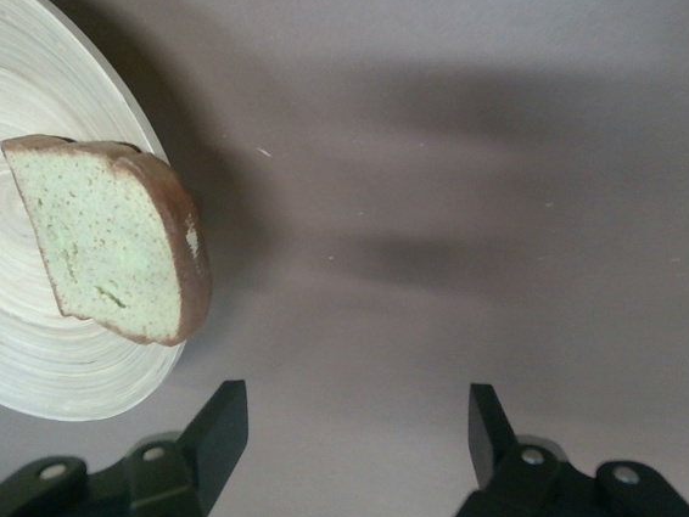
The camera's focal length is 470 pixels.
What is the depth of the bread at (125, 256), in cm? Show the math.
Actual size ~ 12.8 cm
Edges: (85, 142), (157, 343)
Size in pixels = sqrt((157 - 85)**2 + (343 - 142)**2) = 214 px
Distance = focal length * actual size / size in pixels = 470 * 12.8 / 214 = 28.1 cm
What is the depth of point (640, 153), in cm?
24.9
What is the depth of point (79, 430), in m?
0.422
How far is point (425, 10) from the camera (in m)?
0.242
